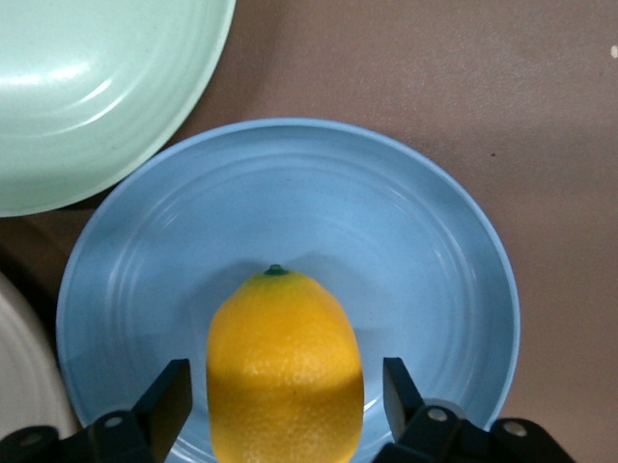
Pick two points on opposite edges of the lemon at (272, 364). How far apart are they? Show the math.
Actual size ≈ 5.6 cm
Opposite edges: (207, 364), (360, 364)
Size in the image = 360 - 207 = 153 px
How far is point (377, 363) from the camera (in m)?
0.179
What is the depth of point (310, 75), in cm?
15.6
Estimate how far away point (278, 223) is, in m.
0.161
